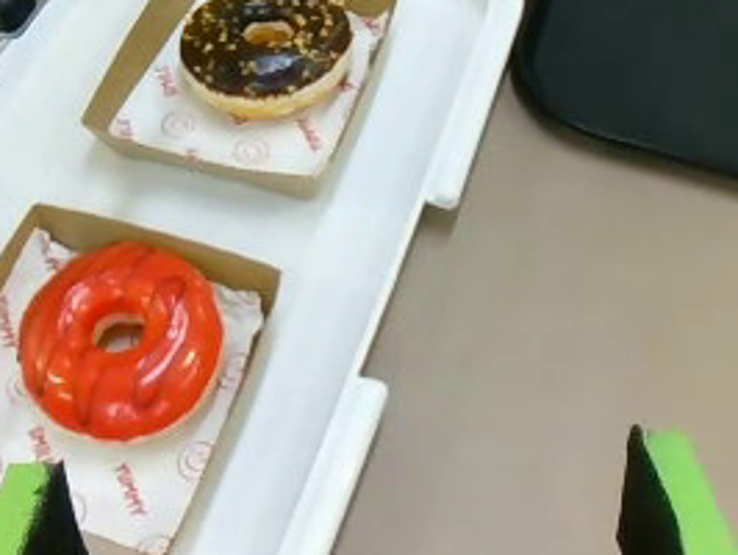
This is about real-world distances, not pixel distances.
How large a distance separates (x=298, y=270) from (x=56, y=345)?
0.398 feet

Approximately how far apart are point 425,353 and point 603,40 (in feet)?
0.739

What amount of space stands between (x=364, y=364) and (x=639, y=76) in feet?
0.768

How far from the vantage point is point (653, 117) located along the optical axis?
530 millimetres

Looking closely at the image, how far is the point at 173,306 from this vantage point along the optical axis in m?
0.430

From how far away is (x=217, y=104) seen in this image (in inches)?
20.04

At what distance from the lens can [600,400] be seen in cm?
45.0

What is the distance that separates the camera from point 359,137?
0.515m

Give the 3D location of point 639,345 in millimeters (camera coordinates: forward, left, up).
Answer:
(464, -129, -33)

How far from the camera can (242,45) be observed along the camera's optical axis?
519 mm

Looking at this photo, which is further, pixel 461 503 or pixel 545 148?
pixel 545 148

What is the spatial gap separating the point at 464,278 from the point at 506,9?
165mm

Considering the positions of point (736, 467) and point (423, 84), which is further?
point (423, 84)

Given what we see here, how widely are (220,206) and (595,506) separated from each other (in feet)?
0.760

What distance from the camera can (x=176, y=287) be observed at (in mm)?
434

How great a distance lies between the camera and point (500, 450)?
43.8cm

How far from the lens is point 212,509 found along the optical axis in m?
0.419

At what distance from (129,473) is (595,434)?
0.681 feet

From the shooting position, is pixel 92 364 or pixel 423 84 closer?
pixel 92 364

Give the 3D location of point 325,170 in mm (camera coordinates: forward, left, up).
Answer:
(486, 21, 52)

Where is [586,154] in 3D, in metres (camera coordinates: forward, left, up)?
(0.521, -0.116, 0.064)
